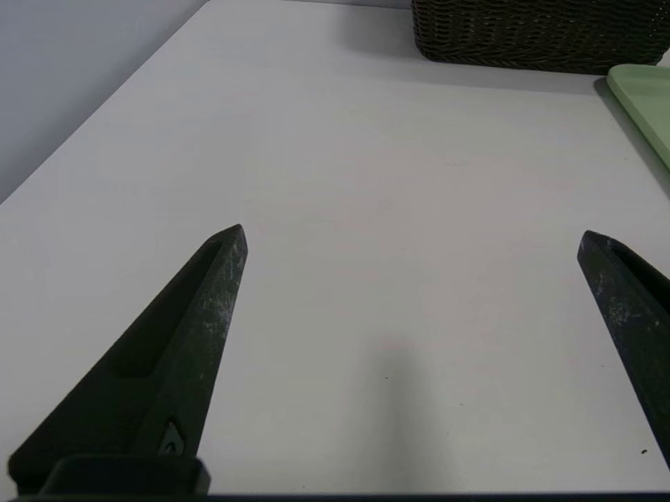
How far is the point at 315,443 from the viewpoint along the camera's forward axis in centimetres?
17.7

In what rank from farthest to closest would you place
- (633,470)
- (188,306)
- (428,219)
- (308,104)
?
(308,104), (428,219), (633,470), (188,306)

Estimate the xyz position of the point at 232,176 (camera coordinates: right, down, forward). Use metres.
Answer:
(-0.067, -0.049, 0.306)

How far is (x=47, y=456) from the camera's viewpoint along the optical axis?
0.211 ft

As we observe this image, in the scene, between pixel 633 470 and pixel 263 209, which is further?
pixel 263 209

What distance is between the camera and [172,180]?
304mm

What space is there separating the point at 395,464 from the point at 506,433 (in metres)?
0.047

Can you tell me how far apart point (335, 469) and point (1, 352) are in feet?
0.518

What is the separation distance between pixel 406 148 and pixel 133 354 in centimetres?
27.9

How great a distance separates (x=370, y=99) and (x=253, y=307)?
0.236 metres

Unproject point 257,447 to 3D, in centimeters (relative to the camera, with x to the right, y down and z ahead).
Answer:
(-3.0, 7.6, 17.6)

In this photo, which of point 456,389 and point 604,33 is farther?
point 604,33

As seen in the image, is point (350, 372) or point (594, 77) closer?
point (350, 372)

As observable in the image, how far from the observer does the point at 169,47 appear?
0.466 meters

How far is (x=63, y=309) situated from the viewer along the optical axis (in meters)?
0.228

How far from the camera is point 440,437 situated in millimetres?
176

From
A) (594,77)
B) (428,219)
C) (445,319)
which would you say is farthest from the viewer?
(594,77)

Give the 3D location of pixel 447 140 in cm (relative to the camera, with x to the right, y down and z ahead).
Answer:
(8.6, -8.4, 33.7)

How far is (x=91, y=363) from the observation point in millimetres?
206

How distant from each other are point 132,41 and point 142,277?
0.301 metres

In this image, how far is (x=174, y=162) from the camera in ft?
1.044

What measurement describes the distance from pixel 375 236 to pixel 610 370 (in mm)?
137

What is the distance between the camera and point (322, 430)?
18.0 centimetres
